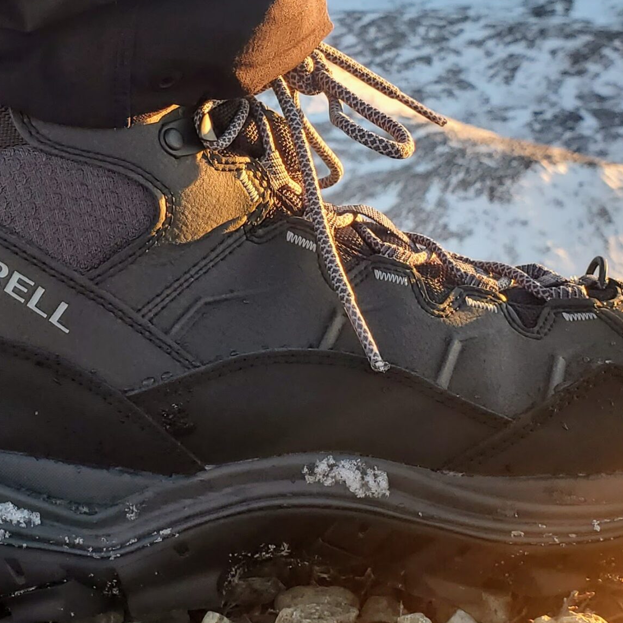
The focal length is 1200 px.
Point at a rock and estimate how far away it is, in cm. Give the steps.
Location: (317, 596)
Edges: (275, 598), (356, 596)
Span in the image = √((356 − 275)² + (598 − 596)²) = 81 px
True span ≈ 2.4 cm
Distance from the camera = focal length × true span / span in the image = 1200 × 2.4 / 81 = 35.6 cm
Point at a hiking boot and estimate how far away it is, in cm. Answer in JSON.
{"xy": [274, 374], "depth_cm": 35.9}
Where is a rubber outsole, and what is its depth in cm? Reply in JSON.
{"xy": [253, 541], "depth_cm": 35.5}
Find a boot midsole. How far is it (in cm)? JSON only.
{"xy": [282, 485], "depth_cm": 35.8}
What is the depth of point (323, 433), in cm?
36.2
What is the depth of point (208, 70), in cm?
34.7
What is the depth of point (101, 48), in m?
0.338
